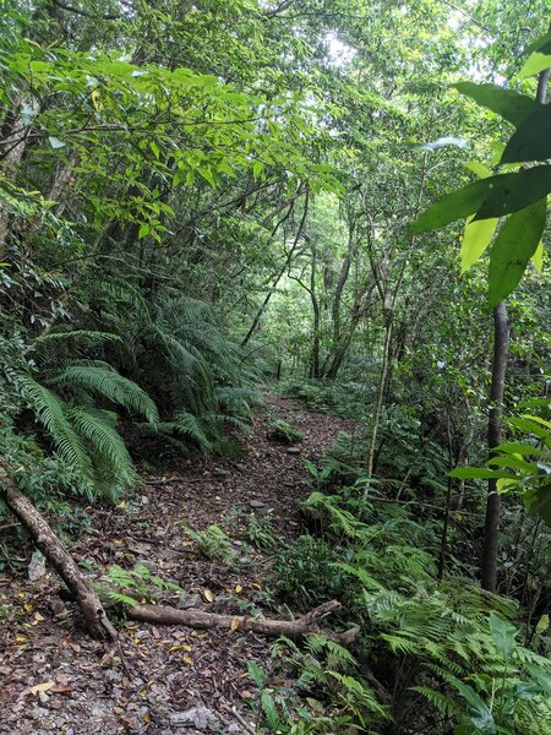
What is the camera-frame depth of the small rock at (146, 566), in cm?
324.6
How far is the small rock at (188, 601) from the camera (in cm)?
296.9
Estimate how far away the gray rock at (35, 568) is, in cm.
281.1
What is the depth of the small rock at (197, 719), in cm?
214.4
